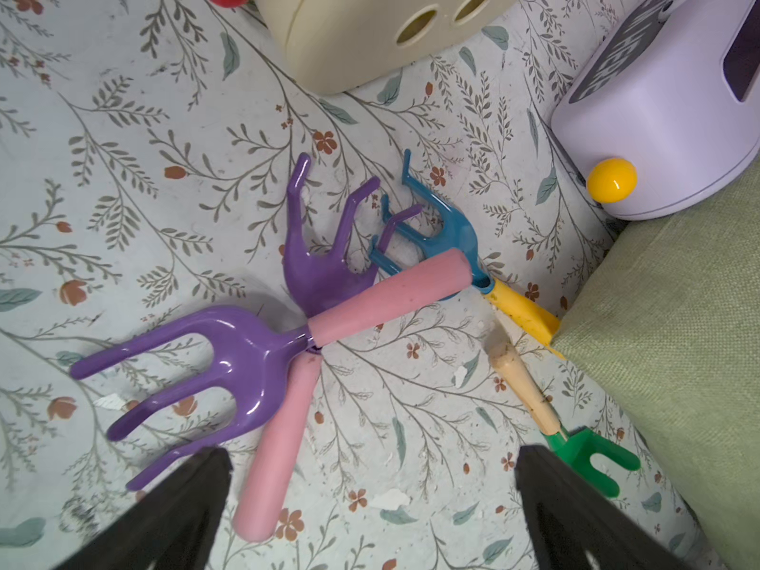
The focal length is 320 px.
Query: In which direction and by how much should the end effector translate sideways to align with the yellow handle at x=534, y=319?
Options: 12.1 cm to the right | 12.1 cm to the left
Result: 12.1 cm to the right
Query: Estimate the camera's range to the yellow handle at x=534, y=319.
Options: 25.0 cm | 16.9 cm
Result: 25.0 cm
